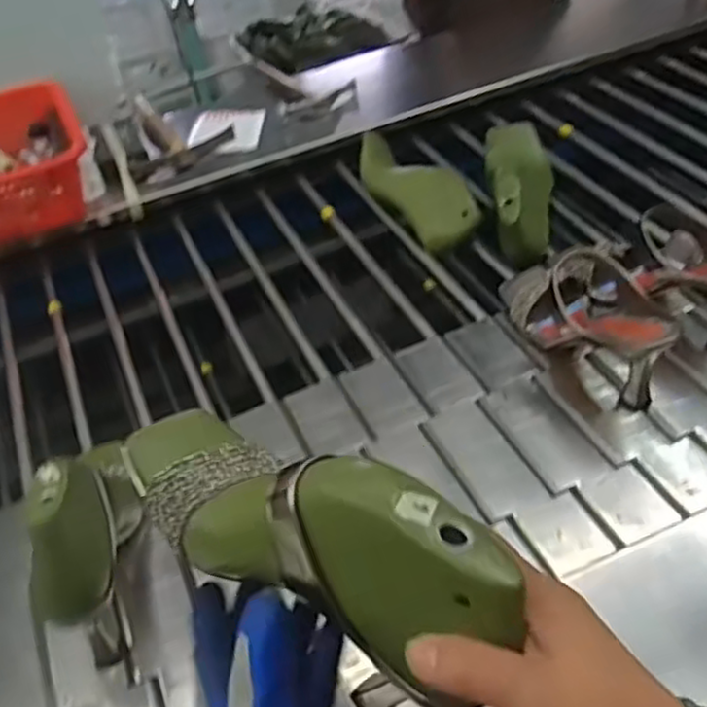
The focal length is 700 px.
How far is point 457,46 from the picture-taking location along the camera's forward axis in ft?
5.72

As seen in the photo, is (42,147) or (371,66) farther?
(371,66)

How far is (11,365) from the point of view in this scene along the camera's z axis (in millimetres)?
812

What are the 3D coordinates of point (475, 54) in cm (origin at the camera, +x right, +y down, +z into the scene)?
(28.4, -70.7, 174.1)

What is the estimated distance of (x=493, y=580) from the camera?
0.900 ft

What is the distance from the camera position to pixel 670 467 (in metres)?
0.65

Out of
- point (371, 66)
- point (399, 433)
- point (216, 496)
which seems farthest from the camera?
point (371, 66)

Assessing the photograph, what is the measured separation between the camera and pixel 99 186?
1002 millimetres

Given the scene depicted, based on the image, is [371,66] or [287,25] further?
[287,25]

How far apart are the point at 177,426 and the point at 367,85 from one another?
191.1 cm

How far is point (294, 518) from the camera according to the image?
1.044 feet

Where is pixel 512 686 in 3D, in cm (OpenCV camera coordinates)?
(6.1, 12.9, 27.4)

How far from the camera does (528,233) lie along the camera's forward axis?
2.831 ft

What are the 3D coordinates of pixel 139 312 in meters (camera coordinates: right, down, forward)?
(-0.343, -0.064, 1.106)

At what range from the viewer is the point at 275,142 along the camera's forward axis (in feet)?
3.58

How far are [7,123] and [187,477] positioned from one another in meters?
0.92

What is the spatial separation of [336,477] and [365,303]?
854 millimetres

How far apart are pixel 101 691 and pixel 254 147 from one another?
2.612ft

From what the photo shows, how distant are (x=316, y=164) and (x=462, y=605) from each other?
897 millimetres

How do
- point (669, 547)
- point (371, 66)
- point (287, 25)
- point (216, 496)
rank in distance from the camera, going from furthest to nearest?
1. point (287, 25)
2. point (371, 66)
3. point (669, 547)
4. point (216, 496)

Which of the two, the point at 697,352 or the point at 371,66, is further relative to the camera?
the point at 371,66

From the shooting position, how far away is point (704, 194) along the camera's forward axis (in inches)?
38.43

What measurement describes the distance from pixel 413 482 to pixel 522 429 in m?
0.40
